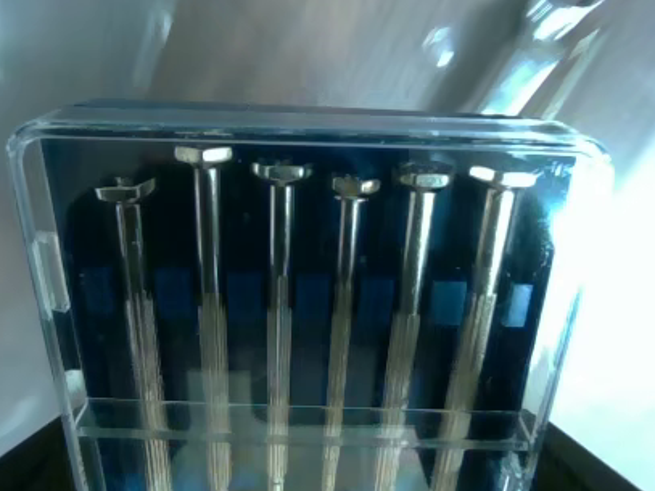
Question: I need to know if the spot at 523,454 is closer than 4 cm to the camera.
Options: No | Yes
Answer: No

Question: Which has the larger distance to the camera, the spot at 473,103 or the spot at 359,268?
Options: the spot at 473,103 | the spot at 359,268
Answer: the spot at 473,103

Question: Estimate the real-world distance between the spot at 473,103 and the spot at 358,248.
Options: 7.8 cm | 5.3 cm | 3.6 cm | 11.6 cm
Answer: 11.6 cm

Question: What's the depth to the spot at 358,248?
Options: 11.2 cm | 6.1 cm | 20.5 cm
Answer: 6.1 cm

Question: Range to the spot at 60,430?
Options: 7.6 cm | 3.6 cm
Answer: 7.6 cm

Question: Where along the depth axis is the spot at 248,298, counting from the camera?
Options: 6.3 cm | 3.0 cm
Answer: 6.3 cm

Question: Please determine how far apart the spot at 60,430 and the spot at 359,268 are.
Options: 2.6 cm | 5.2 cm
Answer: 5.2 cm

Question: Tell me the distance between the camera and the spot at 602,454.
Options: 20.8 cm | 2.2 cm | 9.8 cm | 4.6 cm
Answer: 20.8 cm

